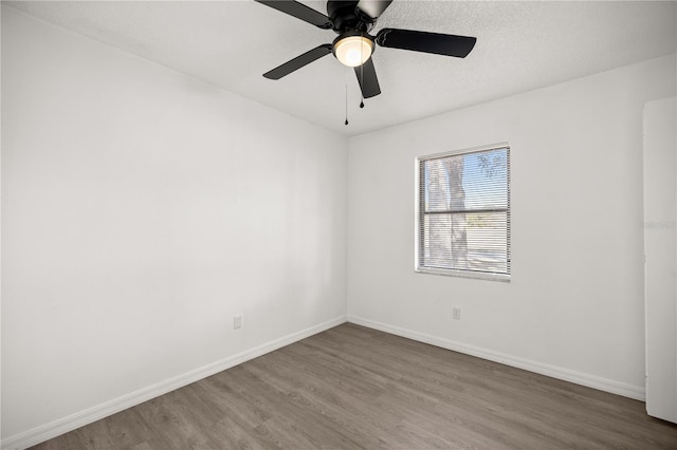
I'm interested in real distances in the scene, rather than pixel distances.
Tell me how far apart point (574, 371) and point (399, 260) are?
192cm

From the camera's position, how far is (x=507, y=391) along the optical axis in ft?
8.14

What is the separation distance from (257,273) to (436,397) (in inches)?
78.3

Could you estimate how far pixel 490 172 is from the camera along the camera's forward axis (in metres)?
3.20

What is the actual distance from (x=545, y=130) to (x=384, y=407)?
2.78m

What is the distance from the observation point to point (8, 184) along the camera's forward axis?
181 centimetres

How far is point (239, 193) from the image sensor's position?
9.93 ft

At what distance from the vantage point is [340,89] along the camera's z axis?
2840 millimetres

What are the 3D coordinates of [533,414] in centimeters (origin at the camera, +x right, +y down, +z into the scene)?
(139, 136, 217)

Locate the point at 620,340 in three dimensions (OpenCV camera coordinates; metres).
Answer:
(2.27, 0.93, 2.45)

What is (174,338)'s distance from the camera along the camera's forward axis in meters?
2.52

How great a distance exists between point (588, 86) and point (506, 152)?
80 centimetres

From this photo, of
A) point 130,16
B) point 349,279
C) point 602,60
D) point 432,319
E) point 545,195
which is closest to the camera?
point 130,16

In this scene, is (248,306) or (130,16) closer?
(130,16)

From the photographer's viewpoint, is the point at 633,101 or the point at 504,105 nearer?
the point at 633,101

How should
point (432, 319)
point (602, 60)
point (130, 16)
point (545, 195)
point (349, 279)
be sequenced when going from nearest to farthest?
point (130, 16) → point (602, 60) → point (545, 195) → point (432, 319) → point (349, 279)

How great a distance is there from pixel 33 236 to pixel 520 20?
10.9 ft

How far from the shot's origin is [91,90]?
2125 mm

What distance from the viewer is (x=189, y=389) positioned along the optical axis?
2512 mm

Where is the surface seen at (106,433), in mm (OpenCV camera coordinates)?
(-1512, 1360, 1979)

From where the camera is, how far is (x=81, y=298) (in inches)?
81.5

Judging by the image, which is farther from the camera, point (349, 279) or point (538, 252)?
point (349, 279)

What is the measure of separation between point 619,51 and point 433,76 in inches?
51.7
